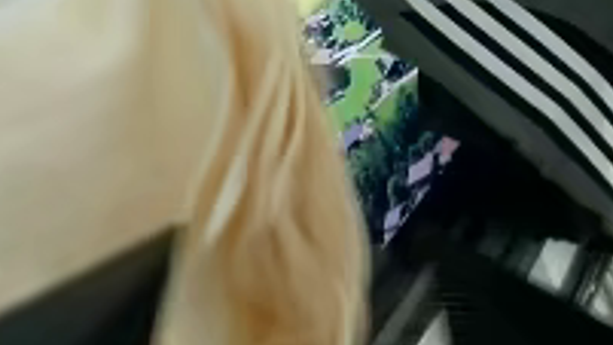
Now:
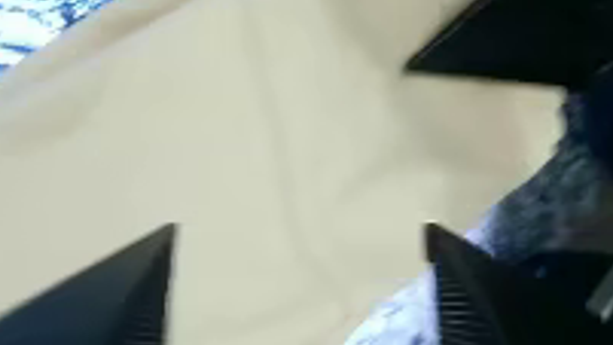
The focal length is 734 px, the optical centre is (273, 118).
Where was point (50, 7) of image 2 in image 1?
out of view
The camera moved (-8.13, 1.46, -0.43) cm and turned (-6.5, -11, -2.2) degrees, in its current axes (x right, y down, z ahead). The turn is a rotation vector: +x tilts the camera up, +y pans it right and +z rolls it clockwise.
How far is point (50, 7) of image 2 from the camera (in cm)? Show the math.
Same point in image 1: out of view, so can't triangulate
Depth ≈ 26.6 cm
